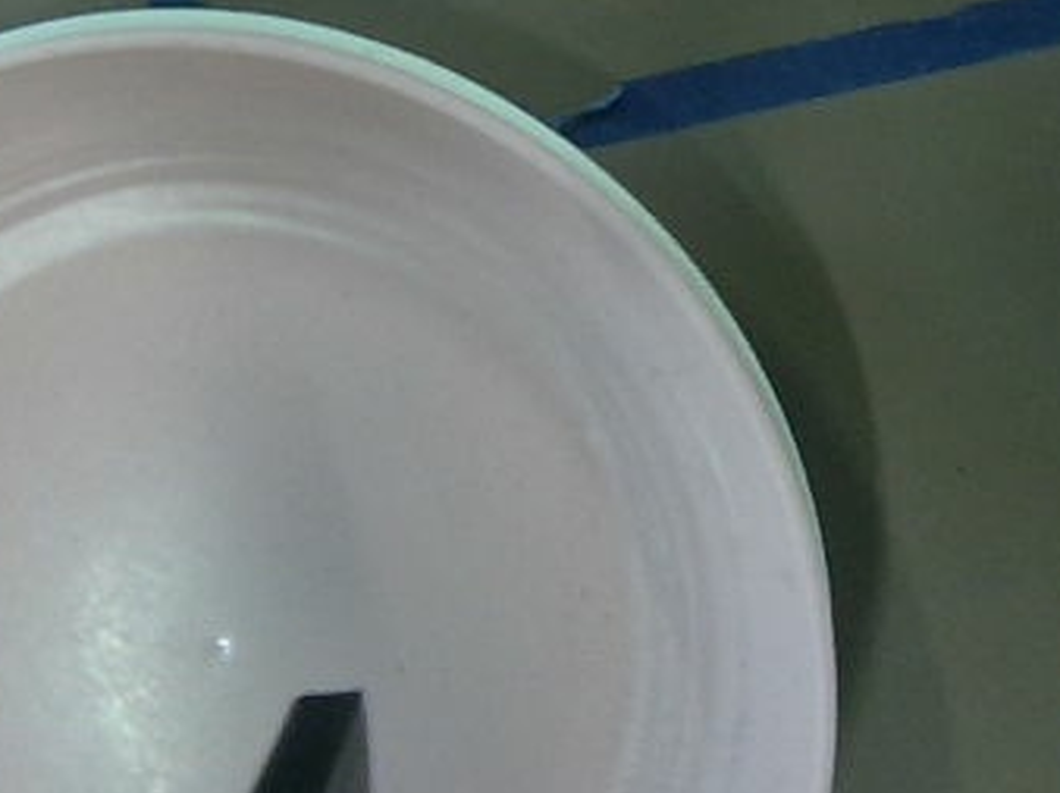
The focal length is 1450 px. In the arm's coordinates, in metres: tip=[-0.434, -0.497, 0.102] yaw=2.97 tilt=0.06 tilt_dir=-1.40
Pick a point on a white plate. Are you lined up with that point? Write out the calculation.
White plate: pixel (155, 374)
Going straight down, the gripper lands at: (695, 516)
Error right in the picture ≈ -0.098 m
Error up in the picture ≈ 0.026 m
Picture right, in the arm's axes = (cos(yaw), sin(yaw)) = (cos(2.97), sin(2.97)) = (-0.985, 0.171)
Picture up, in the arm's axes = (-sin(yaw), cos(yaw)) = (-0.171, -0.985)
Move = error right × picture right + error up × picture up = -0.098 × (-0.985, 0.171) + 0.026 × (-0.171, -0.985) = (0.092, -0.042) m
New position = tip + move = (-0.434, -0.497) + (0.092, -0.042) = (-0.342, -0.539) m
Distance to move = √(0.092² + (-0.042)²) = 0.101 m
Lined up (within 0.02 m)? 0.101 ≥ 0.02, so no
